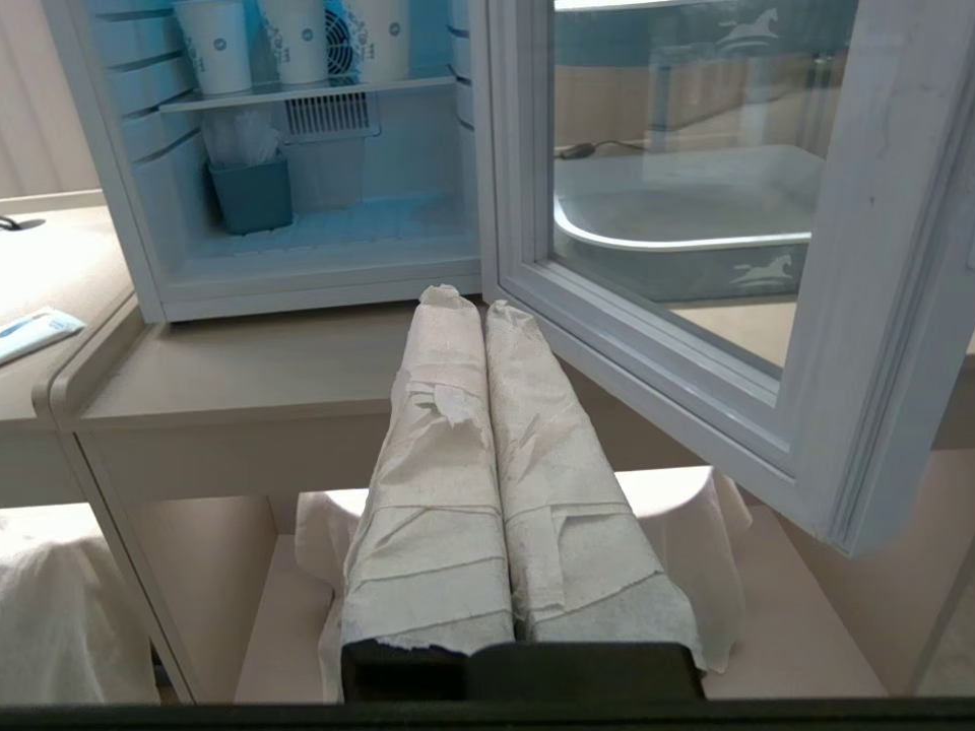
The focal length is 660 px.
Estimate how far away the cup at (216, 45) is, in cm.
66.0
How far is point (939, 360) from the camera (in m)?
0.29
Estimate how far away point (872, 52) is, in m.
0.26
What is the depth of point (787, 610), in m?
0.93
